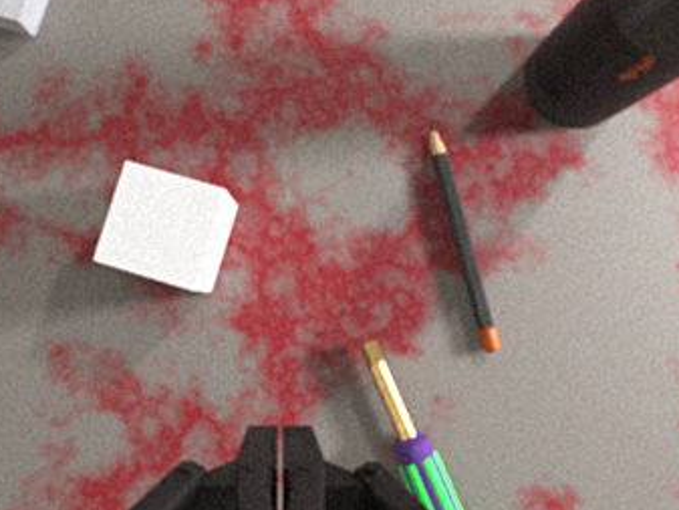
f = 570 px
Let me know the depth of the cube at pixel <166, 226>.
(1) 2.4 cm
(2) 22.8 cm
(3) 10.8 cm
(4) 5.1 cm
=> (2)
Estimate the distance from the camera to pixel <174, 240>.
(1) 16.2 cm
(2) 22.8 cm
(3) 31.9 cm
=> (2)
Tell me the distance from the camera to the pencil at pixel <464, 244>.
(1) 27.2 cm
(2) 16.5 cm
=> (1)
